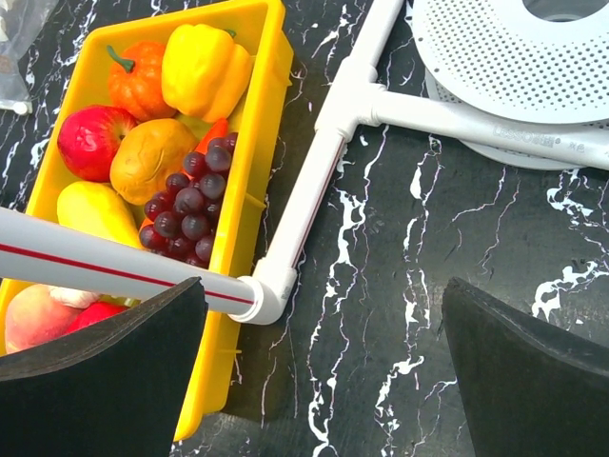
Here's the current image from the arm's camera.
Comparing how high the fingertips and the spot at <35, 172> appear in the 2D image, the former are lower.
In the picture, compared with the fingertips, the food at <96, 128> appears higher.
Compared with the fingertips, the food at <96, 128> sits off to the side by 209 millimetres left.
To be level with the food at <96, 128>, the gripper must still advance 247 millimetres.
